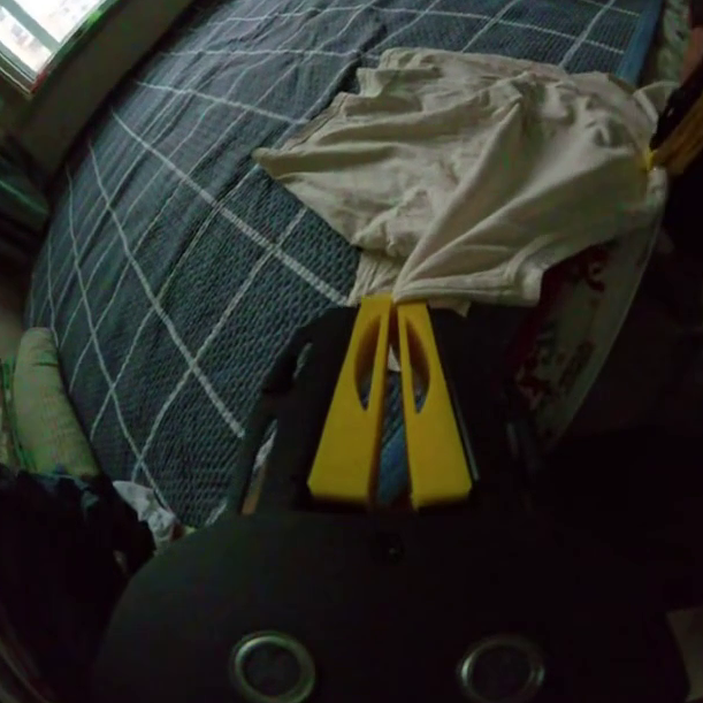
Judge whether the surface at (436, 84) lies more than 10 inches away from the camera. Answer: yes
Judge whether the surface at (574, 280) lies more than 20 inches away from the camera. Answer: no
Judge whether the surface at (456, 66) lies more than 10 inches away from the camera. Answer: yes
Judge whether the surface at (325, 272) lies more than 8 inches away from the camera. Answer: yes
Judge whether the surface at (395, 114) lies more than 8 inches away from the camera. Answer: yes
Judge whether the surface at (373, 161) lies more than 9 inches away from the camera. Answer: yes
